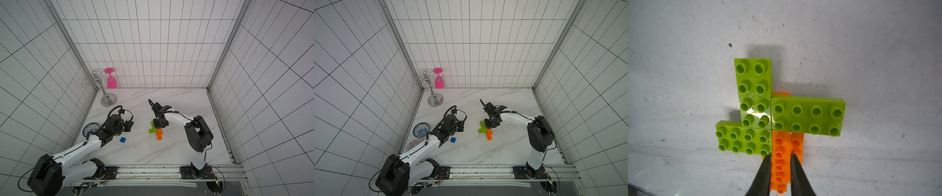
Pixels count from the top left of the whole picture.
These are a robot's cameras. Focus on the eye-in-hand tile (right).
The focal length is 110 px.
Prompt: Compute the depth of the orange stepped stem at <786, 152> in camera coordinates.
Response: 11.6 centimeters

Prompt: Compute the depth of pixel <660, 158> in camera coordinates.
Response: 18.3 centimeters

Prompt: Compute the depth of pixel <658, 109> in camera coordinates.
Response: 15.1 centimeters

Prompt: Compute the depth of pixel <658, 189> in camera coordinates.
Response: 21.4 centimeters

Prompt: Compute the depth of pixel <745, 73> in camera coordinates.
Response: 9.4 centimeters

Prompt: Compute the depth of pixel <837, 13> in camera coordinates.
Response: 9.0 centimeters

